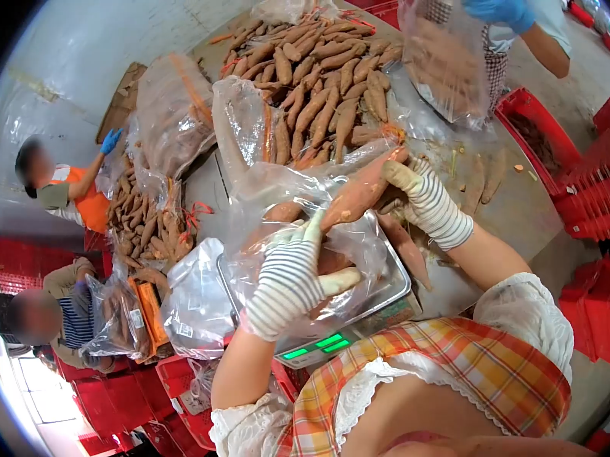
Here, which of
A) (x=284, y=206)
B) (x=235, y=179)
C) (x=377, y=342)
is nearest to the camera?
(x=377, y=342)

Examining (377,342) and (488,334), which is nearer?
(488,334)

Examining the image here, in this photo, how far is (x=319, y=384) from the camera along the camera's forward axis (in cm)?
26.8

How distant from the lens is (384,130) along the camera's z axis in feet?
1.57

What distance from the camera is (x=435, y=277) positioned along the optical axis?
0.45 m

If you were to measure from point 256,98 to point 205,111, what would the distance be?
16.3cm

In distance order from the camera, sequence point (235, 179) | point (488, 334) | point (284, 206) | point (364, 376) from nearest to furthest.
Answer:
1. point (488, 334)
2. point (364, 376)
3. point (284, 206)
4. point (235, 179)

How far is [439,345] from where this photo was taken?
0.22 m

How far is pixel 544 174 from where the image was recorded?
0.66 meters

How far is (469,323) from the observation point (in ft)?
0.74

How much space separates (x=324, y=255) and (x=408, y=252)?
0.662ft

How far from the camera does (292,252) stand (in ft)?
0.89

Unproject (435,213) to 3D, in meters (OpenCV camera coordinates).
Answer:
(0.151, -0.018, 0.241)

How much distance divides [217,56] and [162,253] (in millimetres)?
935

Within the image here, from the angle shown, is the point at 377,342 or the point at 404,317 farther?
the point at 404,317

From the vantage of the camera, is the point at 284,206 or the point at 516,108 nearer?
the point at 284,206

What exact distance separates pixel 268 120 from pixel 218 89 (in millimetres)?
211

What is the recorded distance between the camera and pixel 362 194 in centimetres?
24.8

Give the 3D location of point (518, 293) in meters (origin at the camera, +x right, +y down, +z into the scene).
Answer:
(0.273, 0.086, 0.199)

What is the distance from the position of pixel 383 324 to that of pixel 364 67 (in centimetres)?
65.9

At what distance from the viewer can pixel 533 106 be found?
2.485ft

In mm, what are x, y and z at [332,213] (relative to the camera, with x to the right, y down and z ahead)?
(32, -17, 271)

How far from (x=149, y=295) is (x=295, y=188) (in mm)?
698
